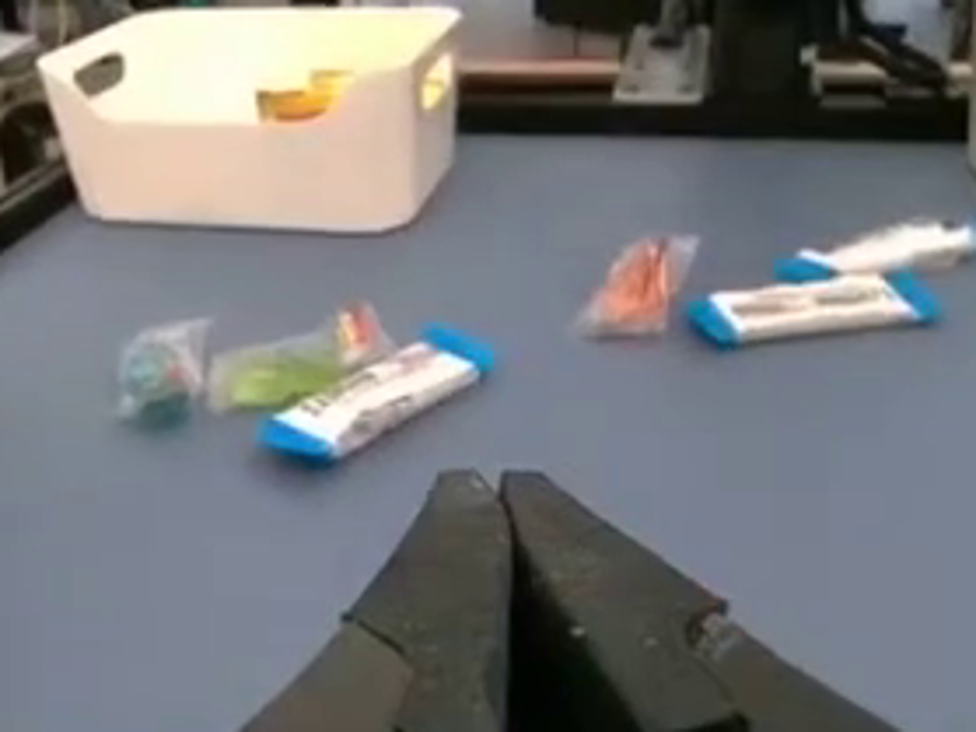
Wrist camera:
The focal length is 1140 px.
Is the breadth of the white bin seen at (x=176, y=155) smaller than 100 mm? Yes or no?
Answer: no
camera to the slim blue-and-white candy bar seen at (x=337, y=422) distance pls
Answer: about 367 mm
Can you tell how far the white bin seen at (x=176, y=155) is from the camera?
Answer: about 545 mm
